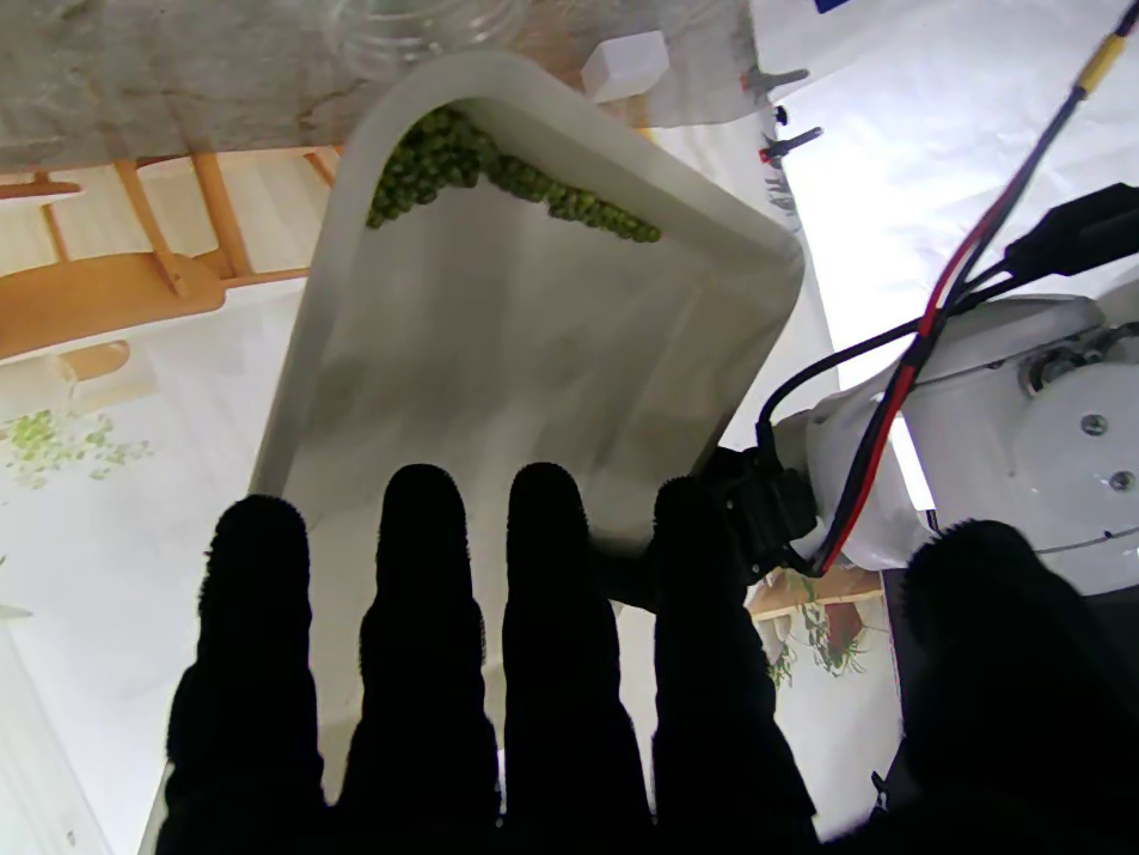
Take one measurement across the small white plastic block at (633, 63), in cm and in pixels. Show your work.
Physical size: about 7.6 cm
Opposite edges: (582, 76), (667, 56)
Size in pixels = sqrt((667 - 582)^2 + (76 - 56)^2) = 87 px
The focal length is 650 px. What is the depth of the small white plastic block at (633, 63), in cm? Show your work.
Distance from the camera = focal length * physical size / size in pixels = 650 * 7.6 / 87 = 56.8 cm
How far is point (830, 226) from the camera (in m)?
1.624
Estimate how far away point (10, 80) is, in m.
0.339
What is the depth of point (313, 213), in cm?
54.9
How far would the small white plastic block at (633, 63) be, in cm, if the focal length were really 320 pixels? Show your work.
Distance from the camera = focal length * physical size / size in pixels = 320 * 7.6 / 87 = 28.0 cm
